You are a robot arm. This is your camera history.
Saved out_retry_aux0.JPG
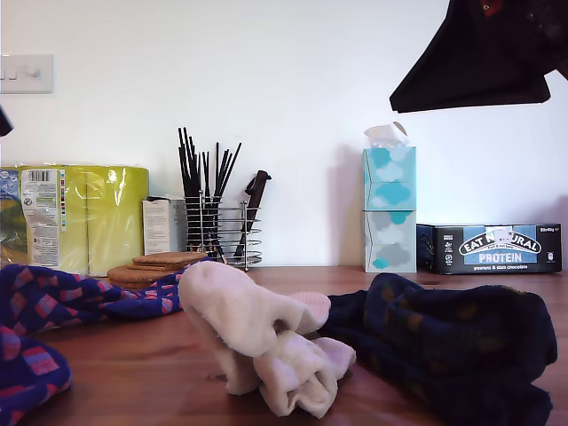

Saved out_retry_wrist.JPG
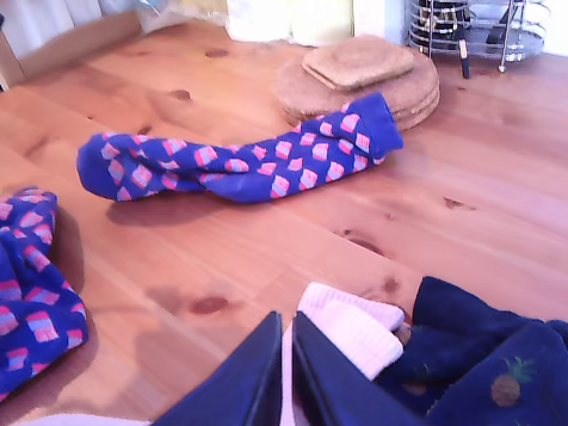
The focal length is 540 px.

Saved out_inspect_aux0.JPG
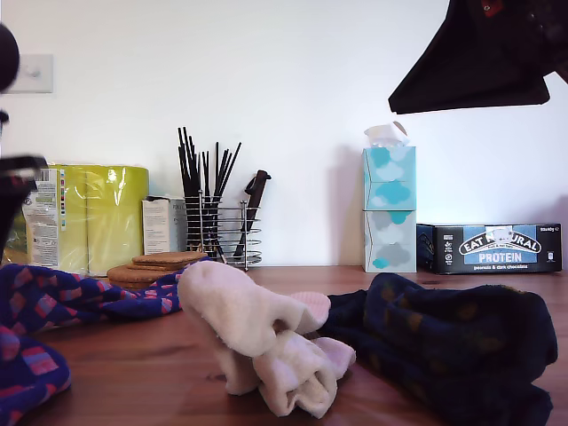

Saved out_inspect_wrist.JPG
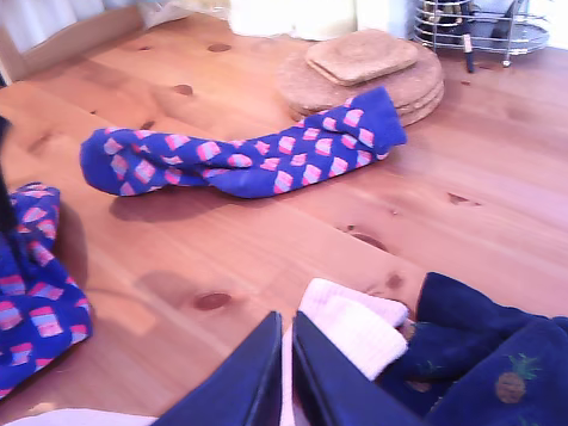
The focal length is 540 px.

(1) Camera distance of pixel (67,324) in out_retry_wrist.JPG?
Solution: Somewhere near 370 millimeters.
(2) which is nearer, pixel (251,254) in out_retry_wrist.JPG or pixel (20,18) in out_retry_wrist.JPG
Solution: Pixel (251,254) in out_retry_wrist.JPG is in front.
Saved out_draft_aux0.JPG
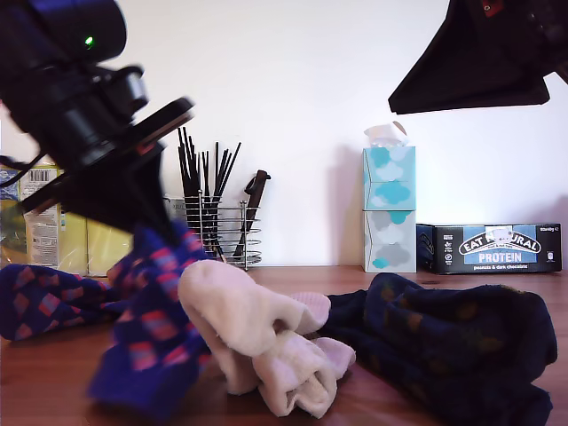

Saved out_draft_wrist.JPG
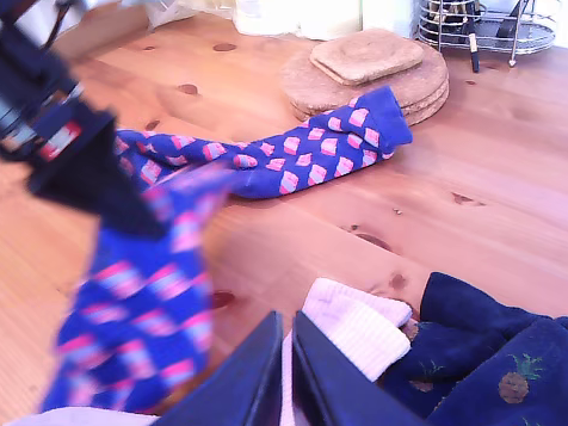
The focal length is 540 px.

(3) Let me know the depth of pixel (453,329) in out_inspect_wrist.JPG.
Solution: 331 millimeters.
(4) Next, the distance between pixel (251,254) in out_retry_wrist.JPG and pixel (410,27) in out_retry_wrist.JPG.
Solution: About 425 millimeters.
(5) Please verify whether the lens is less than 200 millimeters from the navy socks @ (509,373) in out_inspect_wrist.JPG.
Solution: No.
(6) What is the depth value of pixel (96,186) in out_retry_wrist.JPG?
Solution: It's about 489 millimeters away.
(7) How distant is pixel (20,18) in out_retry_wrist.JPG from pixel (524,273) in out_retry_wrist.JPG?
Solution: That's roughly 749 millimeters.
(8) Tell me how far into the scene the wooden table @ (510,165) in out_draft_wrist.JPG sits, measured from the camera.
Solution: That's 490 millimeters.
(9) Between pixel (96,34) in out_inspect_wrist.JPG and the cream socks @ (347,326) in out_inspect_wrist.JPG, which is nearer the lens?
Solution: The closer one is the cream socks @ (347,326) in out_inspect_wrist.JPG.
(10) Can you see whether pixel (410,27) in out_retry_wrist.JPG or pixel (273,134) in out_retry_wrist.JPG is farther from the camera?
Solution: Pixel (410,27) in out_retry_wrist.JPG, it's more distant.
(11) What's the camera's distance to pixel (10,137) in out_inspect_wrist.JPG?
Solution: Close to 635 millimeters.
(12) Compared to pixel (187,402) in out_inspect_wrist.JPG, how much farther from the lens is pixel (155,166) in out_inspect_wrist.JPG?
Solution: It's 401 millimeters farther away.
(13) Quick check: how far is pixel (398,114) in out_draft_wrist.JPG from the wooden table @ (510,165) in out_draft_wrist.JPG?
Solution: About 110 millimeters apart.
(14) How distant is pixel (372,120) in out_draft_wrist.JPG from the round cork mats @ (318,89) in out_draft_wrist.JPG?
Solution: Best guess: 106 millimeters.
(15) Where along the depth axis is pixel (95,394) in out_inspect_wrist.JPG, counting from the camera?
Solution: It's about 346 millimeters away.
